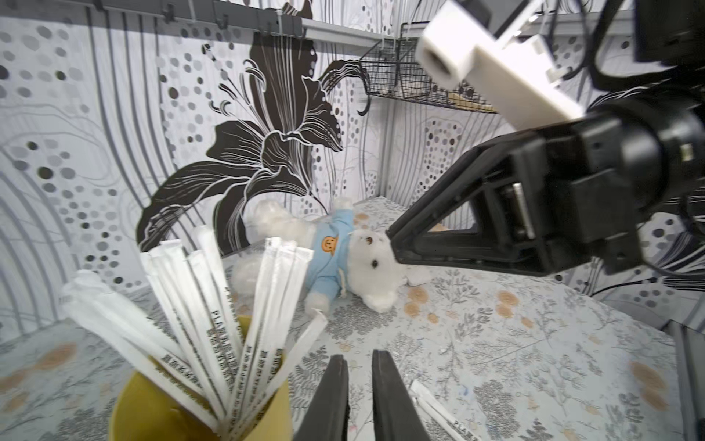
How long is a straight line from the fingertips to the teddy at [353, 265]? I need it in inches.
approximately 13.0 inches

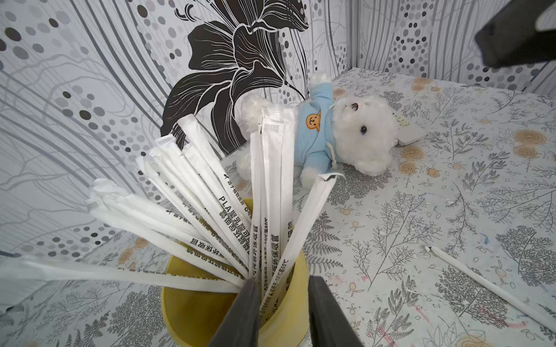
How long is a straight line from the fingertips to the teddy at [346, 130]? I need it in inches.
approximately 11.3 inches

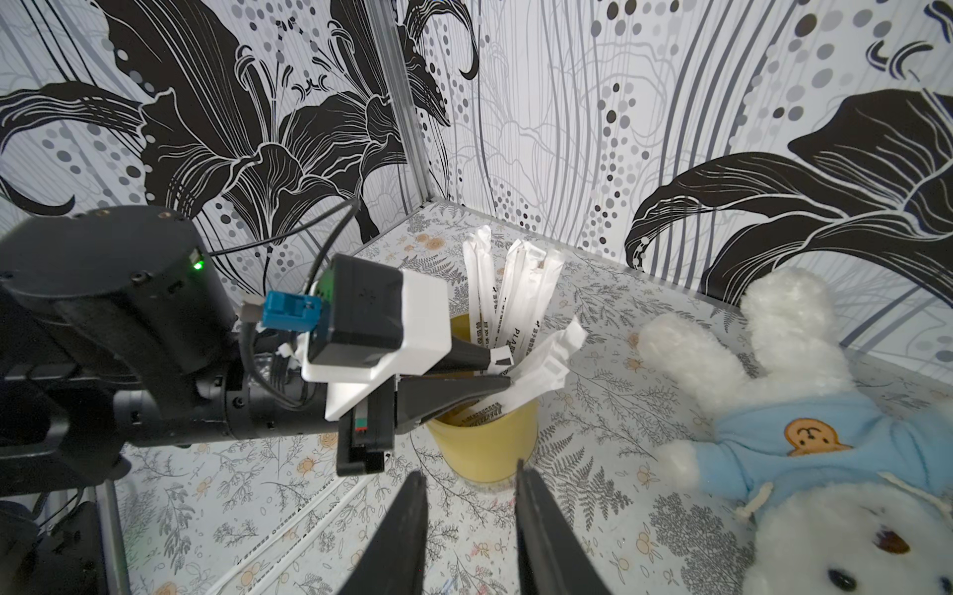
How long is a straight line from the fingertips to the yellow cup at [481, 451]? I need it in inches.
approximately 7.9 inches

